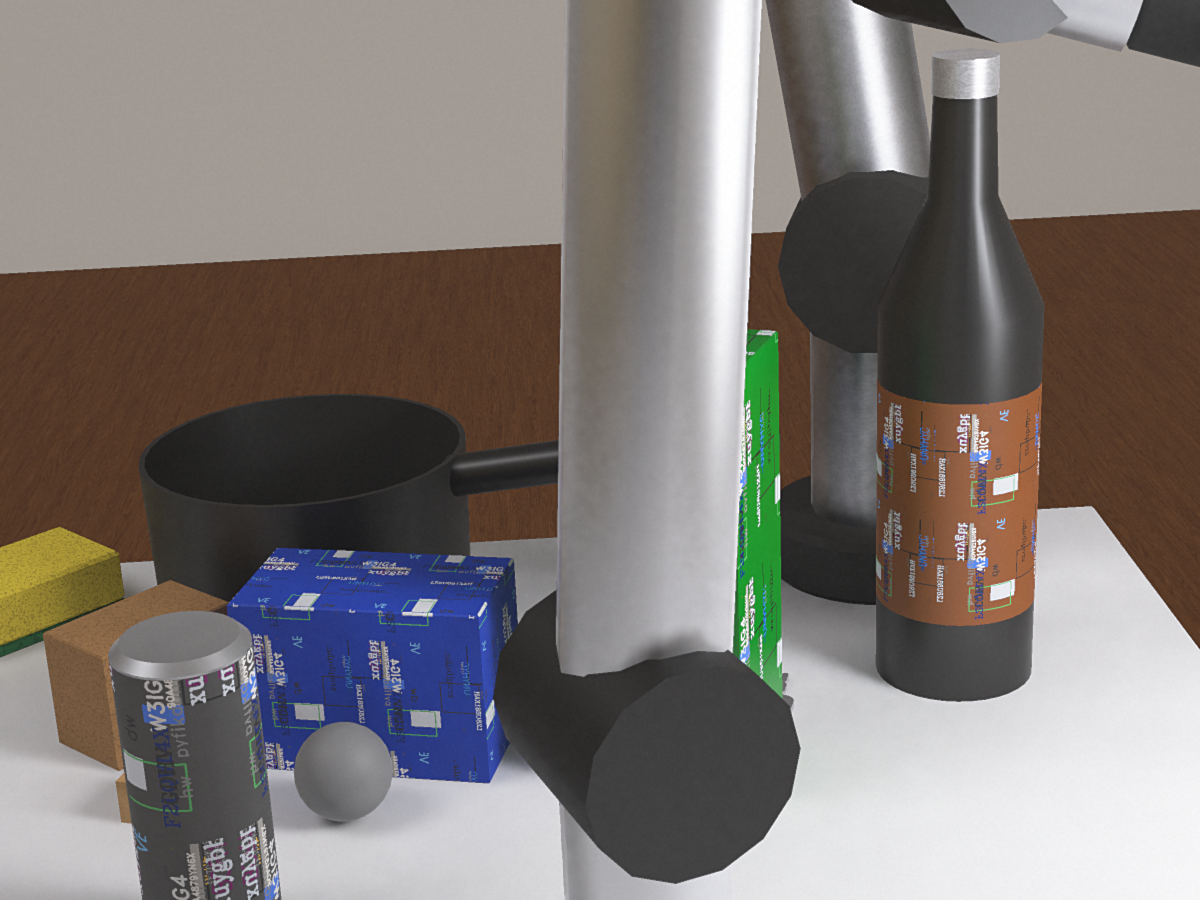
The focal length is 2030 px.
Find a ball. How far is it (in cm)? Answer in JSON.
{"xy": [343, 771], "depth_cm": 86.3}
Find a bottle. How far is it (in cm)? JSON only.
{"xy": [958, 417], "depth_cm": 91.6}
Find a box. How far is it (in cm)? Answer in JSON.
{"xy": [382, 654], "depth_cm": 89.8}
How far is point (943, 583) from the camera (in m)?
0.946
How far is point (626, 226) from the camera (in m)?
0.584
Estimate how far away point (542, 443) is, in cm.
102.5
